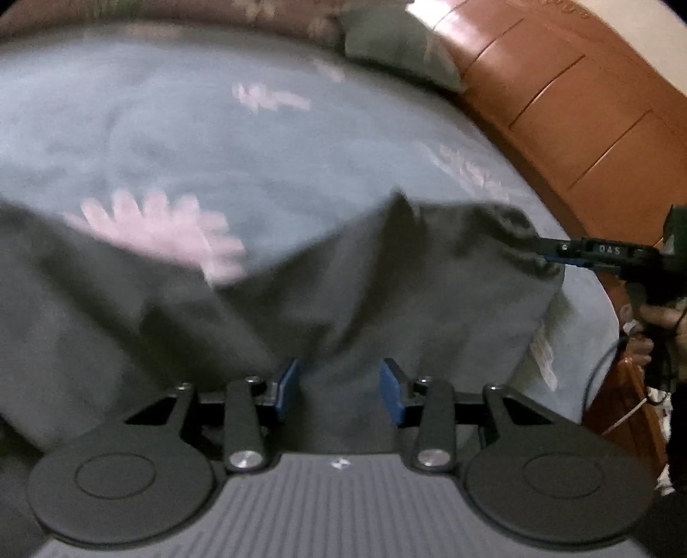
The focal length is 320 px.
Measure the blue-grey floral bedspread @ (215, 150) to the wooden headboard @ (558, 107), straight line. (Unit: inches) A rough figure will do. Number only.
35

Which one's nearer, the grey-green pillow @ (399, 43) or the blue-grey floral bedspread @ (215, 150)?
blue-grey floral bedspread

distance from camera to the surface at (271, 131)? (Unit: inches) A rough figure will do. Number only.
12

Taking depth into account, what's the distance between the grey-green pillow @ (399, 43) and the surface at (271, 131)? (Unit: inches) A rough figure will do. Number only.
26

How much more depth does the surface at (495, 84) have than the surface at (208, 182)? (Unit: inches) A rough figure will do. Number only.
21

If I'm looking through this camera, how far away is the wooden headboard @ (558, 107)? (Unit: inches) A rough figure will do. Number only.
25

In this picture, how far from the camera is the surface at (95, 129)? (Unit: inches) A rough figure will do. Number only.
8

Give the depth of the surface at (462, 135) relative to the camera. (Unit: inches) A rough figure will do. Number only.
25

